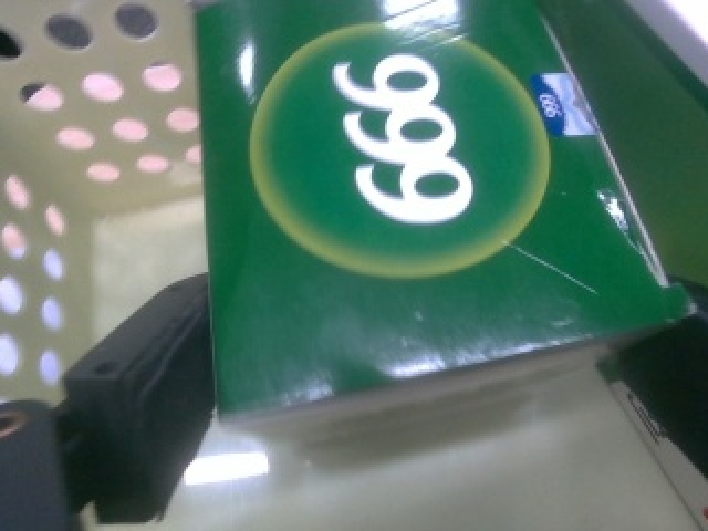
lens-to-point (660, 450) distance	5 inches
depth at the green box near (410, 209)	3 inches
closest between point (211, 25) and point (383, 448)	point (211, 25)
